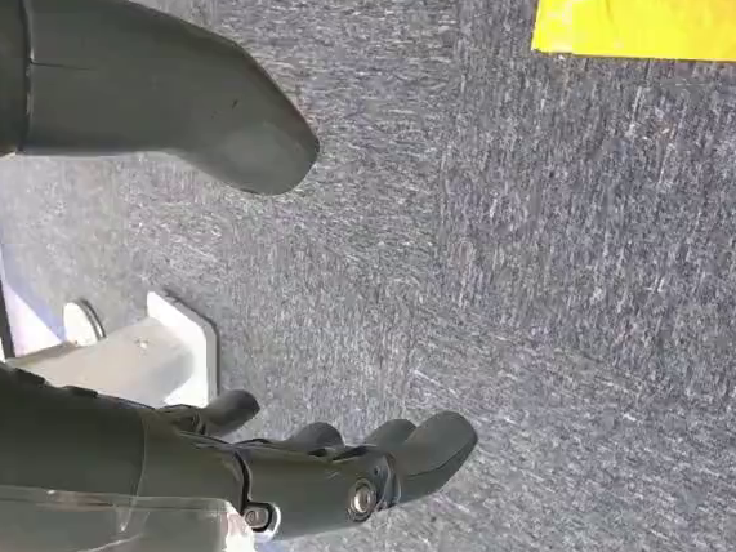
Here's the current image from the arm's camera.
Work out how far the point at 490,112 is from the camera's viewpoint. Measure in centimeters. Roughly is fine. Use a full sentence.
From where the picture was taken, the point at 490,112 is about 67 centimeters away.
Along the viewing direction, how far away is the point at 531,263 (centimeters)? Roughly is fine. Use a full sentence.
The distance from the camera to the point at 531,263 is 68 centimeters.
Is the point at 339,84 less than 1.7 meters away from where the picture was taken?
yes
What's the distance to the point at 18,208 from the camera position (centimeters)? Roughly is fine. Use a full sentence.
The camera sees the point at 18,208 at a depth of 207 centimeters.
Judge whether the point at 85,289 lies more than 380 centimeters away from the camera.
no
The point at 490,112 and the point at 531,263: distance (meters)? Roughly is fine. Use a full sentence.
The point at 490,112 and the point at 531,263 sit about 0.18 meters from each other.
